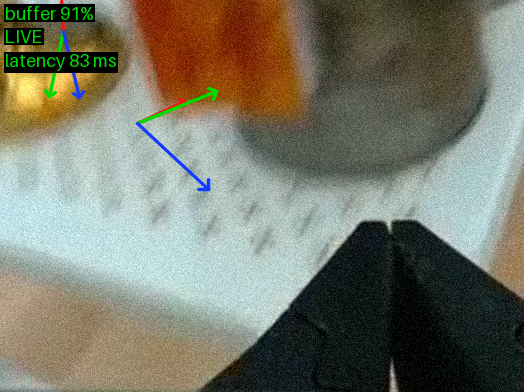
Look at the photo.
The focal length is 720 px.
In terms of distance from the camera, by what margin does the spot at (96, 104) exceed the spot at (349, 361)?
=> 173 millimetres
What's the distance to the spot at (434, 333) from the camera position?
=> 76 millimetres
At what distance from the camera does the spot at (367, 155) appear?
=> 181 millimetres
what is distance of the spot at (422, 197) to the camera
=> 181 millimetres
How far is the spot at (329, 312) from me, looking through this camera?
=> 75 millimetres
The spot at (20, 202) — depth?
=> 214 millimetres
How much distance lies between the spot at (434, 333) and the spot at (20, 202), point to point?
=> 163 millimetres
